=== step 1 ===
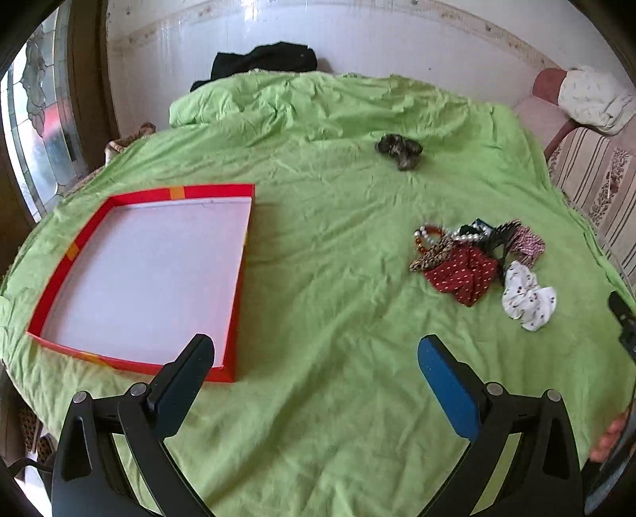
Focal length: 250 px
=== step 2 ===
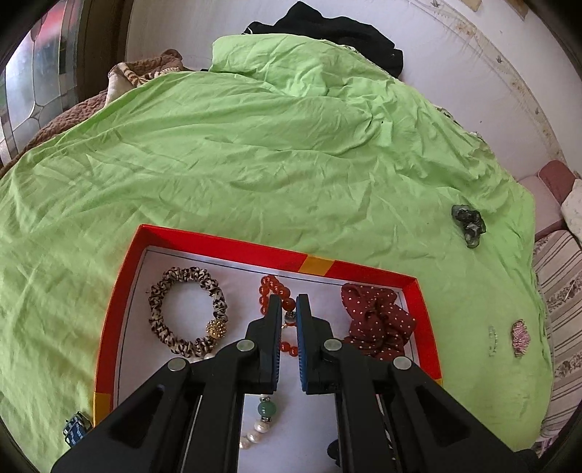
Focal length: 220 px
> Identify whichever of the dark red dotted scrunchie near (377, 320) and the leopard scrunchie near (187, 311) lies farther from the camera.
the dark red dotted scrunchie
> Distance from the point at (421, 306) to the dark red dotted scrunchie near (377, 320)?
approx. 0.083 metres
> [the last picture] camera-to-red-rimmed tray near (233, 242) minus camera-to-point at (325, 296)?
approx. -0.030 metres
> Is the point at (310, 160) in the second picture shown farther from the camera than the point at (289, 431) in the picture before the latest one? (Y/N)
Y
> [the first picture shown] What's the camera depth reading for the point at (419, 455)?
approx. 0.123 metres
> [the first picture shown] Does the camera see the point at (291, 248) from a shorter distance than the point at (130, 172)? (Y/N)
Y
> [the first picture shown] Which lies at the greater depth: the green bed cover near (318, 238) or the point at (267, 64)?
the point at (267, 64)
